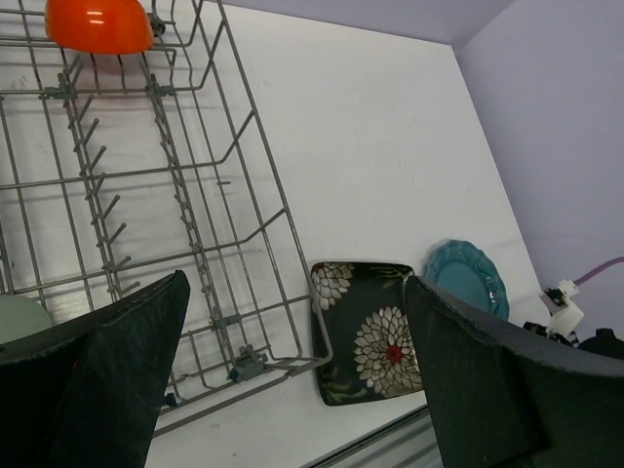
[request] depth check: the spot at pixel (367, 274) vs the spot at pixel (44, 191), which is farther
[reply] the spot at pixel (367, 274)
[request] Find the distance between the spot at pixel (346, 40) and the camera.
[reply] about 73.5 centimetres
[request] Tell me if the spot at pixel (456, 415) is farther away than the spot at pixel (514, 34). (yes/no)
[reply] no
